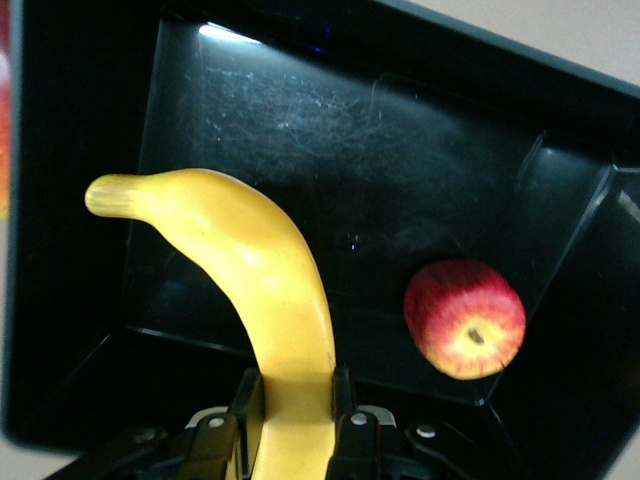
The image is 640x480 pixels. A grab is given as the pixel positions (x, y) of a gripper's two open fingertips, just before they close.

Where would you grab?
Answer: [[399, 347], [520, 272]]

